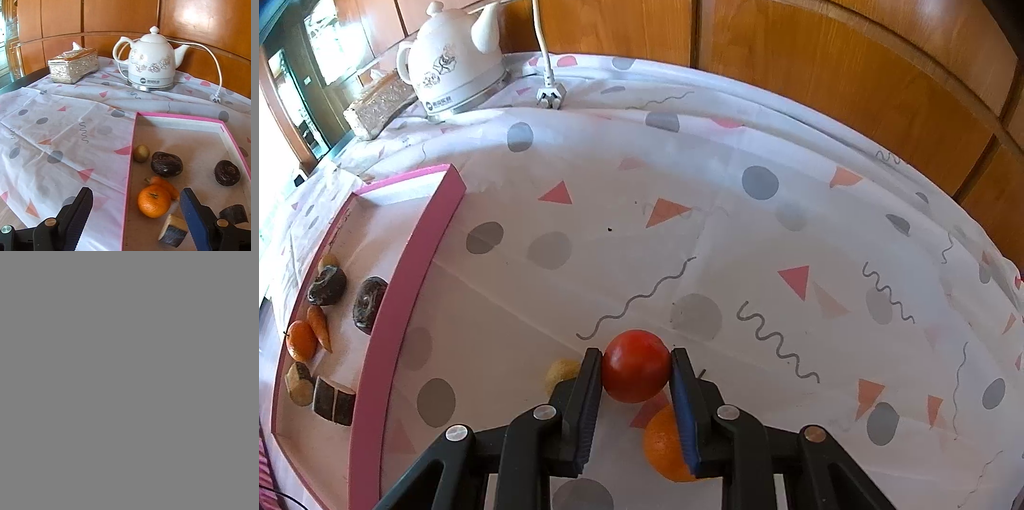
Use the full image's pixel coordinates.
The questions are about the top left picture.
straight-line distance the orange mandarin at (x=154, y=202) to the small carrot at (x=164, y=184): 39 mm
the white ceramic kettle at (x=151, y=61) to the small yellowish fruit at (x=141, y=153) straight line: 296 mm
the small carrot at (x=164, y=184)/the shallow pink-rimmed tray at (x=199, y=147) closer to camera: the small carrot
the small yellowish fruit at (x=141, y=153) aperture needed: 25 mm
